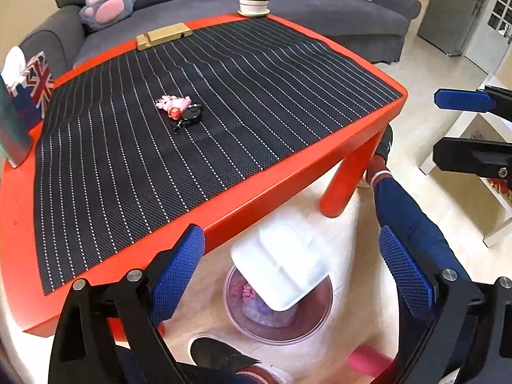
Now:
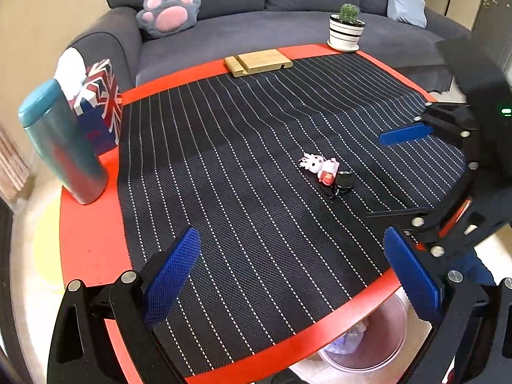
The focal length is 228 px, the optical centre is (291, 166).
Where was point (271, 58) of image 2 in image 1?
[173, 30]
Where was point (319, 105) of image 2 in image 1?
[201, 60]
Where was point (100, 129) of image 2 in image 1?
[30, 107]
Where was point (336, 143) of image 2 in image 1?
[200, 85]
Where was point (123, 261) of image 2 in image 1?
[30, 200]
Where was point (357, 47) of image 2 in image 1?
[267, 11]
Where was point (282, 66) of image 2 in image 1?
[182, 35]
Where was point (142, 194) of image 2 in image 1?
[48, 148]
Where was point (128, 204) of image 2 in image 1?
[39, 157]
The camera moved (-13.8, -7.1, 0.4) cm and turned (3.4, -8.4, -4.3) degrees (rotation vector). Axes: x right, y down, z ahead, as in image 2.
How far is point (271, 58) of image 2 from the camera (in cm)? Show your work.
In image 1: (173, 30)
Lens distortion: too large to triangulate
Depth ≈ 44.3 cm
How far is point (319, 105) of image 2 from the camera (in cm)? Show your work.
In image 1: (201, 60)
Lens distortion: too large to triangulate
Depth ≈ 36.7 cm
